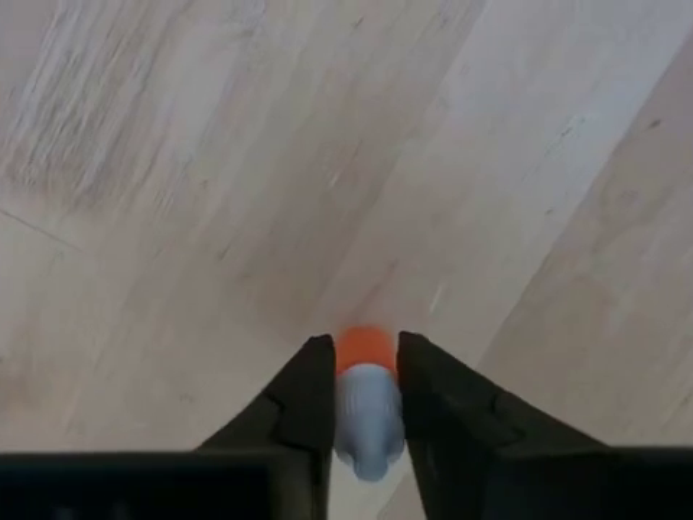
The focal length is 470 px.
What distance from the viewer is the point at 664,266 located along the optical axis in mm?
130

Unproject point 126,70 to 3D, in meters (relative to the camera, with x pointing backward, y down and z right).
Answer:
(-0.117, -0.049, -0.057)

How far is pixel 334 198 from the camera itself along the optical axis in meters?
0.12

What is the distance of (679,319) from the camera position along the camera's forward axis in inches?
5.20

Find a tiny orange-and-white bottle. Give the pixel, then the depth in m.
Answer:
[367, 397], 0.092 m

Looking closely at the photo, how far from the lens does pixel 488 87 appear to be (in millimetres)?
120

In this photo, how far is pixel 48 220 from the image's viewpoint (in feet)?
0.40

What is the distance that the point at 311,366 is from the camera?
0.09 metres

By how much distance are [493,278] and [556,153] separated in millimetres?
36

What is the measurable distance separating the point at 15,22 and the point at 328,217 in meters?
0.10

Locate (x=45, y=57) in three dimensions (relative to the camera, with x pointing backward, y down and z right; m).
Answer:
(-0.115, -0.053, -0.078)

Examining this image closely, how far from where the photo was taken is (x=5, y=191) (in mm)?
120

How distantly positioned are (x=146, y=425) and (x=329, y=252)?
0.07m

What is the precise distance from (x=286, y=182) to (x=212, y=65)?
0.04 meters

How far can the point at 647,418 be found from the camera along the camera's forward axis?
0.449 ft
